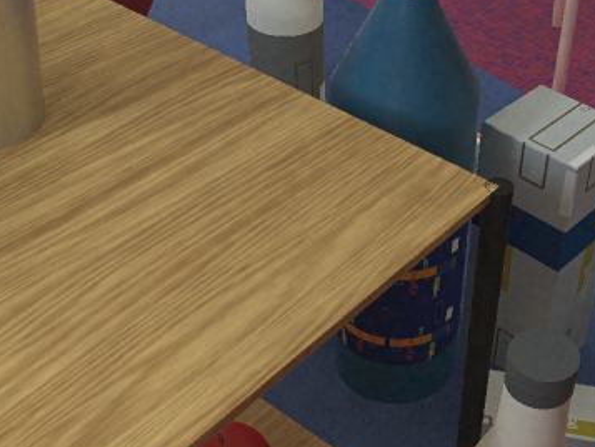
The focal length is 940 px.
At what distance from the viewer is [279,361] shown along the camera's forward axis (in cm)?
32.8

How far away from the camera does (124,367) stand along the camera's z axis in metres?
0.329

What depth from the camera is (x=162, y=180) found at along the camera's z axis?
40.9 cm

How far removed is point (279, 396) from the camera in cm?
66.6
